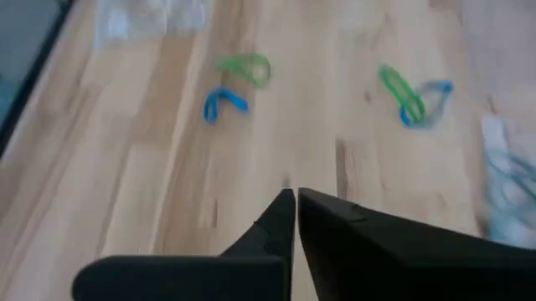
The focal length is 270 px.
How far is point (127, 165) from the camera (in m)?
0.286
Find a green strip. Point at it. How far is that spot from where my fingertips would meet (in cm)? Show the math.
Where the fingertips would meet: pixel (295, 198), depth ≈ 10.9 cm
Green strip: pixel (408, 99), depth ≈ 30.6 cm
Ahead = object depth − fingertip depth = 30.6 − 10.9 = 19.7 cm
Right of the fingertips ≈ 14.7 cm
Down from the fingertips ≈ -7.9 cm
Straight-line distance = √(ahead² + right² + down²) = √(19.7² + 14.7² + (-7.9)²) = 25.8 cm
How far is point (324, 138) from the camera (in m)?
0.291
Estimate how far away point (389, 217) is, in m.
0.070
